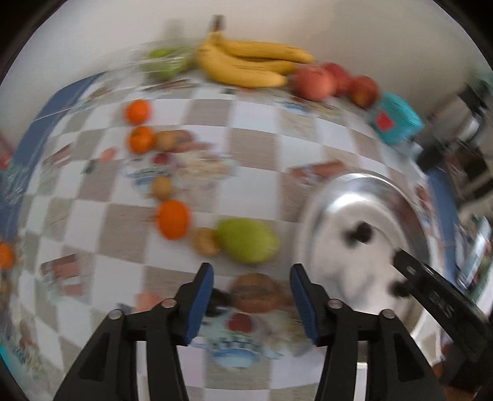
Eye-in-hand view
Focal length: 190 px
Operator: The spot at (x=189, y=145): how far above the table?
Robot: 0.000 metres
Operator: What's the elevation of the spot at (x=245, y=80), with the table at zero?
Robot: 0.019 metres
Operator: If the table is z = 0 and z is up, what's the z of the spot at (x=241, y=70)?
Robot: 0.030 metres
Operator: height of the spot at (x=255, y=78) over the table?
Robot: 0.024 metres
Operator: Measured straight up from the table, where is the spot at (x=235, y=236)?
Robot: 0.030 metres
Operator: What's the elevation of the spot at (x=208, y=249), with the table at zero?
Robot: 0.017 metres
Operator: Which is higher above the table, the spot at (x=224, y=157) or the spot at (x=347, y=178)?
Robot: the spot at (x=347, y=178)
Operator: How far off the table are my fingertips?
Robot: 0.049 metres
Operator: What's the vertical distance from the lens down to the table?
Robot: 0.183 metres
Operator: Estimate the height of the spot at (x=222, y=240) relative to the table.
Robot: 0.022 metres
